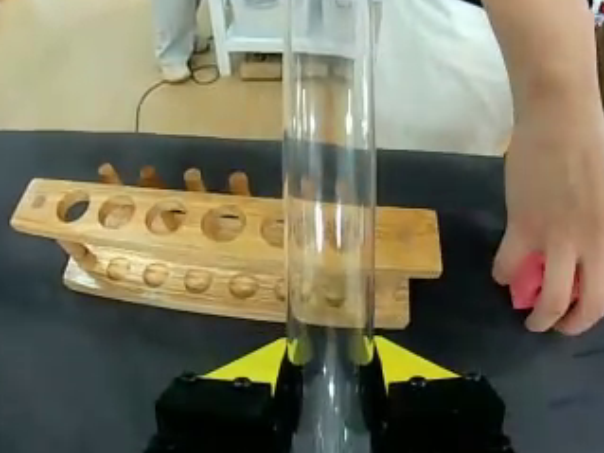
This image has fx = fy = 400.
Prompt: How much distance lies between the test tube at (330, 133) and the wooden rack at (178, 251), point to point? No need to be exact. Answer in a sentence.
Response: The 3D distance between the test tube at (330, 133) and the wooden rack at (178, 251) comes to 12 cm.

Prompt: Find out if the point at (116, 48) is farther than 100 cm from the camera
Yes or no?
Response: yes

Prompt: From the camera, how far is the wooden rack at (178, 251)? No need to be exact. Tell me briefly.
Response: The wooden rack at (178, 251) sits 19 cm from the camera.

Prompt: From this vantage point, how far off is the test tube at (330, 133)? No need to be exact. Answer in a sentence.
Response: The camera depth at the test tube at (330, 133) is 9 cm.

Prompt: Is the point at (591, 129) further back in the scene than the point at (50, 2)? Yes or no?
Response: no

Prompt: Compute the depth of the point at (133, 283) in camera coordinates. No need to be exact. Answer in a sentence.
Response: Relative to the camera, the point at (133, 283) sits at a depth of 25 cm.

